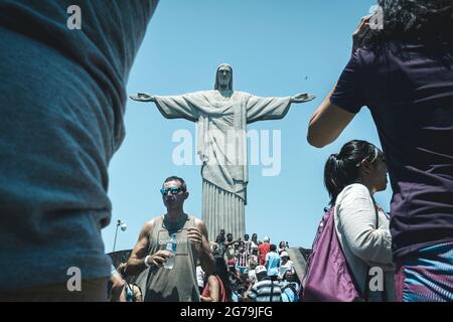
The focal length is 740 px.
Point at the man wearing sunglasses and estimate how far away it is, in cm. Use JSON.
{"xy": [171, 249], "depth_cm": 487.9}
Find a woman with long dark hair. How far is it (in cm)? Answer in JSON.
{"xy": [360, 214], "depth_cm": 333.8}
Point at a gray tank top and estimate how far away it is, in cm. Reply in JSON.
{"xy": [181, 268], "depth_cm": 481.5}
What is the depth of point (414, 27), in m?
2.883
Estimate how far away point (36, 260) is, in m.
2.334
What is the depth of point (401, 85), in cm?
284.1
